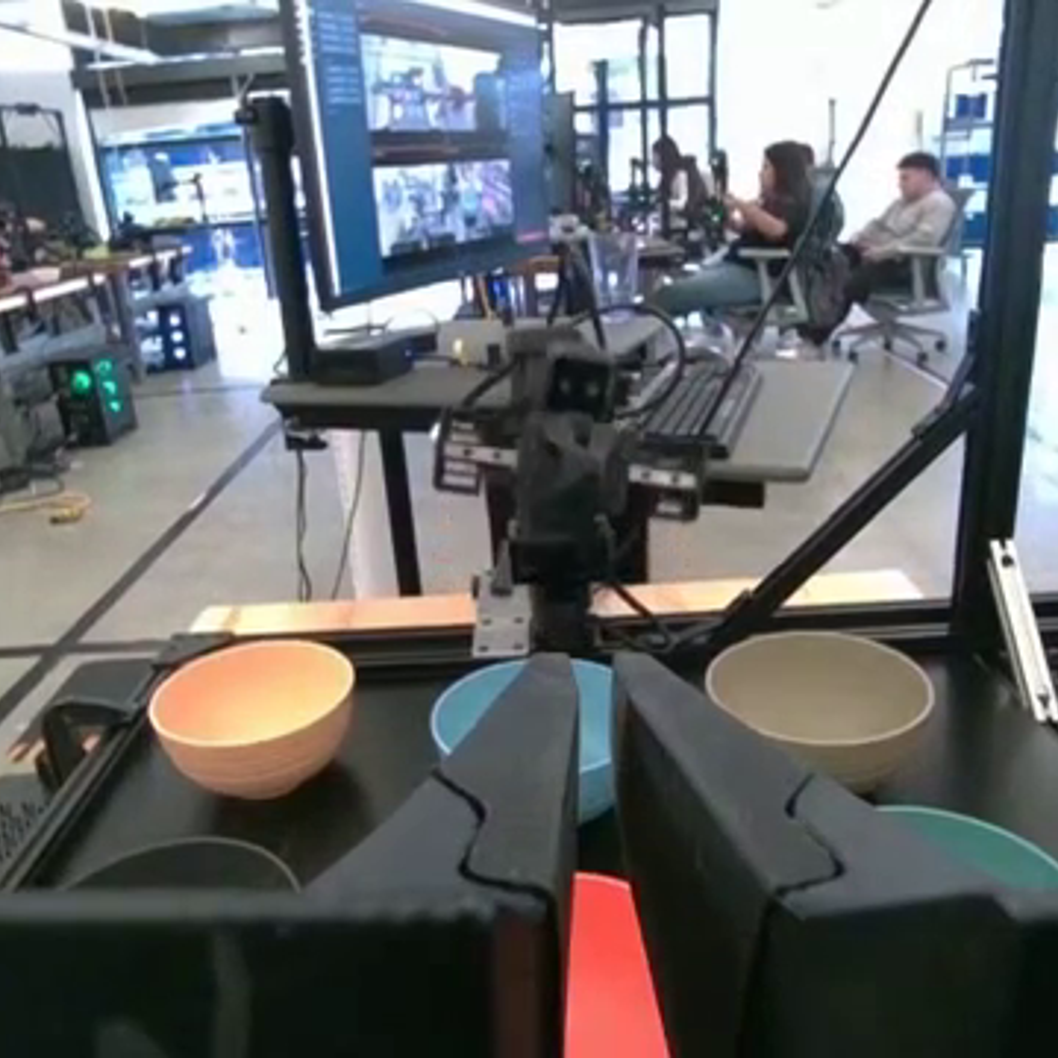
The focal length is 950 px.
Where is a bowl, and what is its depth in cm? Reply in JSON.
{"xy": [236, 753], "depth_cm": 65.9}
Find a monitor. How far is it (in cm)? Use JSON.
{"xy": [418, 86], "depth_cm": 139.5}
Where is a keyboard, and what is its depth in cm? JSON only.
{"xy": [692, 424], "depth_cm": 126.3}
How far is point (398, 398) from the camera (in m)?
1.350
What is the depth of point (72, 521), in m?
4.106
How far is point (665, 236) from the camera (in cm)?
464.0
